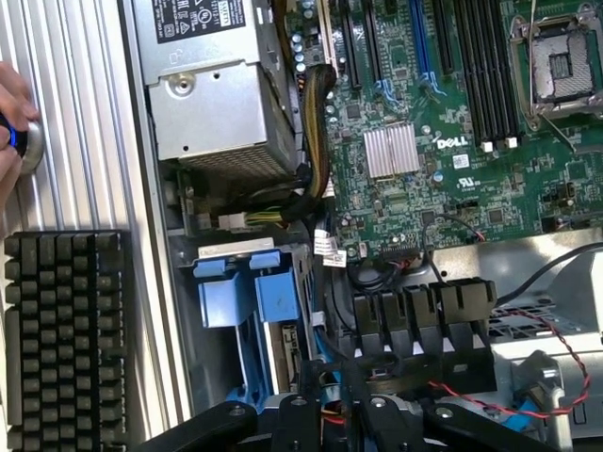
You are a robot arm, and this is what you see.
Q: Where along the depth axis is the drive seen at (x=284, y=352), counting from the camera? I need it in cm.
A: 21.4 centimetres
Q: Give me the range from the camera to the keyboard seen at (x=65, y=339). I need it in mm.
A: 357 millimetres
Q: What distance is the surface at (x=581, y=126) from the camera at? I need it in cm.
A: 31.5 centimetres
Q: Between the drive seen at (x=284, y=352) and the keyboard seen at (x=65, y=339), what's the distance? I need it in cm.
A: 26.5 centimetres
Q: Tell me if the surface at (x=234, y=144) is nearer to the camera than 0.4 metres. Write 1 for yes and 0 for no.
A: 1
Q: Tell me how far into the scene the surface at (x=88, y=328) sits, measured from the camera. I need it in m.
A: 0.349 metres
